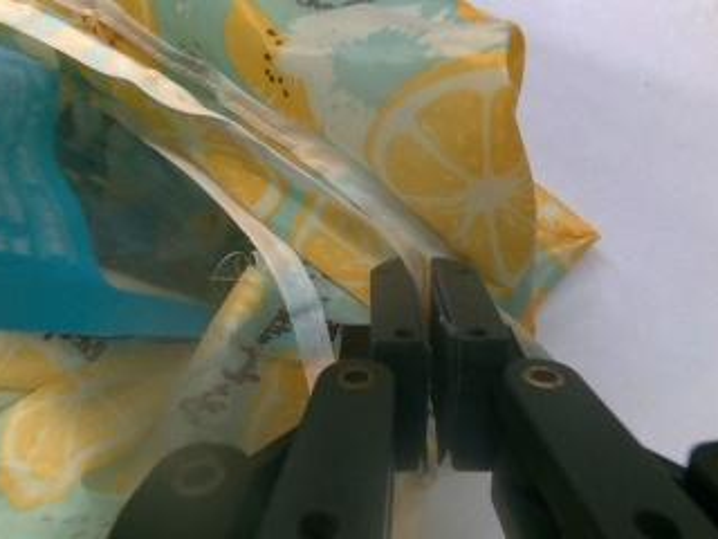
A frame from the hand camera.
Prompt: Camera distance of point <371, 95>, in cm? Leave out the unit.
Response: 9.5

Prompt: Could you estimate how far point <575, 113> is from the camera, in cm? Leave out the unit.
Response: 22.7

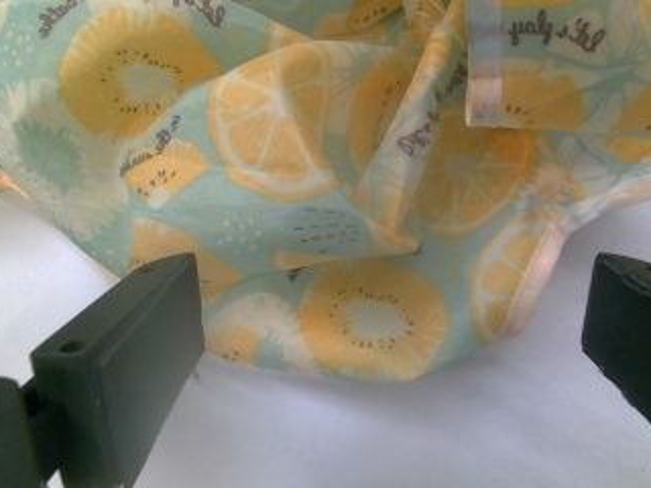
Prompt: Camera distance of point <279, 143>, in cm? Leave out the unit.
Response: 11.4

Prompt: Could you estimate how far point <365, 206> is from the camera, in cm? Leave out the unit.
Response: 11.9

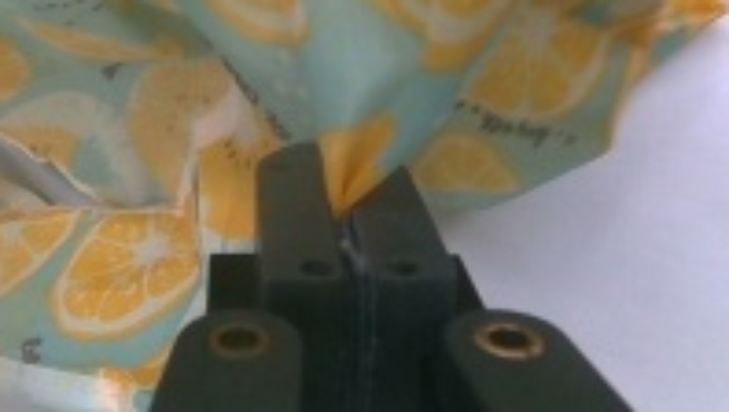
Prompt: Camera distance of point <373, 101>, in cm? Leave out the unit.
Response: 9.7

Prompt: Could you estimate how far point <277, 20> is from the camera, in cm? Leave out the unit.
Response: 10.4

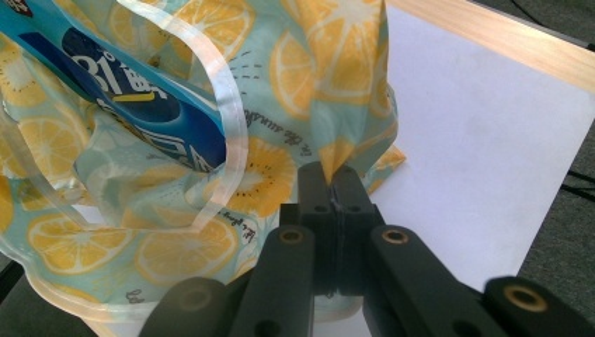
Prompt: Camera distance of point <347, 254>, in cm? Leave out the unit.
Response: 8.1

Prompt: Could you estimate how far point <470, 162> is from the camera, in cm? Leave out the unit.
Response: 32.5

